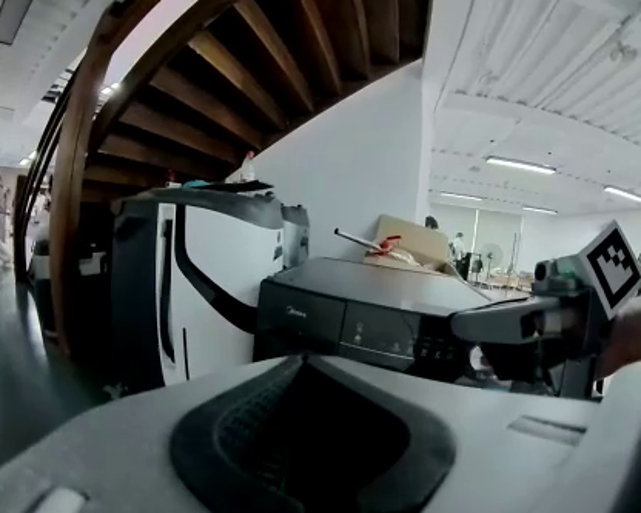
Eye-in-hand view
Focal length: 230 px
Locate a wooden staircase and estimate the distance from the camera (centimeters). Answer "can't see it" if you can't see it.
(258, 56), 106.4 centimetres
